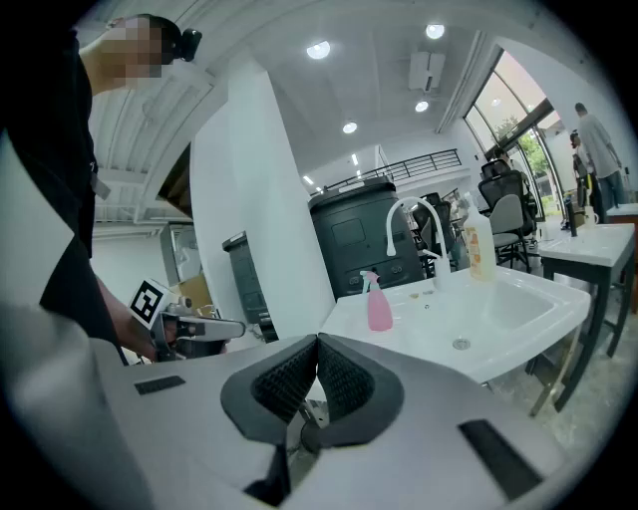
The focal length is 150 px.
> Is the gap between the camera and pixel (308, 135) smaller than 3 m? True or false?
false
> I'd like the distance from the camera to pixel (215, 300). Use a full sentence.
Seen from the camera, pixel (215, 300) lies at a depth of 1.076 m.
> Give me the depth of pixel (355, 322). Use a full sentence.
Pixel (355, 322) lies at roughly 0.516 m from the camera.
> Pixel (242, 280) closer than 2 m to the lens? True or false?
true
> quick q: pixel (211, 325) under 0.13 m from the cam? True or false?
false
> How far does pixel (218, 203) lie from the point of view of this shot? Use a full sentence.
In this image, the depth of pixel (218, 203) is roughly 1.103 m.
